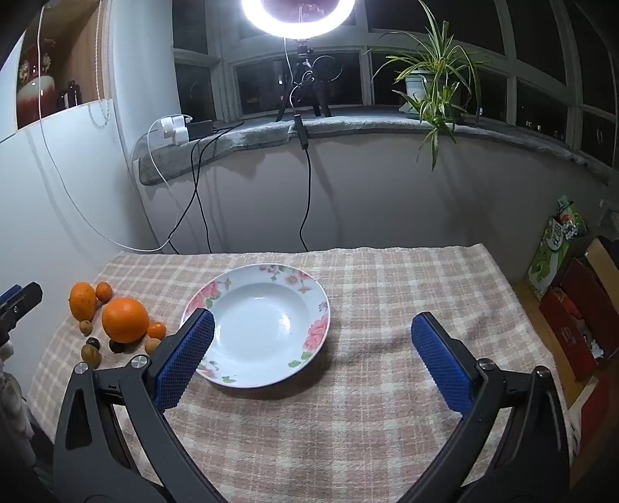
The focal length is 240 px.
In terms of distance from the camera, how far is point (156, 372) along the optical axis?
0.058 meters

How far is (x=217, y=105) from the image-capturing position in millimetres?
1011

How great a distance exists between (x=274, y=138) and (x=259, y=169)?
78mm

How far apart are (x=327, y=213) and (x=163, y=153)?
42.8 cm

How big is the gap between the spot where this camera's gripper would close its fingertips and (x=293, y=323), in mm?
153

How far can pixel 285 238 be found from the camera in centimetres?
57.5

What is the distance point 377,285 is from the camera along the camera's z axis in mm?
318

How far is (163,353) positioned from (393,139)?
478 millimetres

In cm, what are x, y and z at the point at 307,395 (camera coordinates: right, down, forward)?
(-0.4, 14.6, 19.8)

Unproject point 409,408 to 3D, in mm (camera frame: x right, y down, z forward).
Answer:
(91, 153, 170)

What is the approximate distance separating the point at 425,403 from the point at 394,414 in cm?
3.2

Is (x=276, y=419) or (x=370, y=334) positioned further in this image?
(x=370, y=334)

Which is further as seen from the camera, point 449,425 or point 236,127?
point 236,127

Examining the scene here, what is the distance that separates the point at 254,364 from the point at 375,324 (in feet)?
0.478

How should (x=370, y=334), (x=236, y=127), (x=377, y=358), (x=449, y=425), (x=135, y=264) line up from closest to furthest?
(x=449, y=425) < (x=377, y=358) < (x=370, y=334) < (x=135, y=264) < (x=236, y=127)

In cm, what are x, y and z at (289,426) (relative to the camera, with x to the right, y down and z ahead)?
(-2.0, 16.5, 16.9)

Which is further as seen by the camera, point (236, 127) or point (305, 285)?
point (236, 127)

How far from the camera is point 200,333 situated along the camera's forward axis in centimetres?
9.1

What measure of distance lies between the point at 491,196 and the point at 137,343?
2.483ft

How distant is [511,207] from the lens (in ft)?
1.478

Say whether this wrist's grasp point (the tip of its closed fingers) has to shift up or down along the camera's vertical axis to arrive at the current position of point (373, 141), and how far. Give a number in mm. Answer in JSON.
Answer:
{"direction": "up", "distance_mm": 237}

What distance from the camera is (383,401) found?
18.2cm

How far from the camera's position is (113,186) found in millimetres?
447

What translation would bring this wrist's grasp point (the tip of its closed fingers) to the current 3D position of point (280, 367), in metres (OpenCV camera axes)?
(-0.031, 0.083, 0.080)

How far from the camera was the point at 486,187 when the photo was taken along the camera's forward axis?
437 mm

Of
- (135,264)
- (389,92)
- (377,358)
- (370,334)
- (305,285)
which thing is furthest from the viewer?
(389,92)

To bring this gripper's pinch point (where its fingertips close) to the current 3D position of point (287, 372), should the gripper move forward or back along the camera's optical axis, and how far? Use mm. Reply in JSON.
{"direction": "forward", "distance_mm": 66}
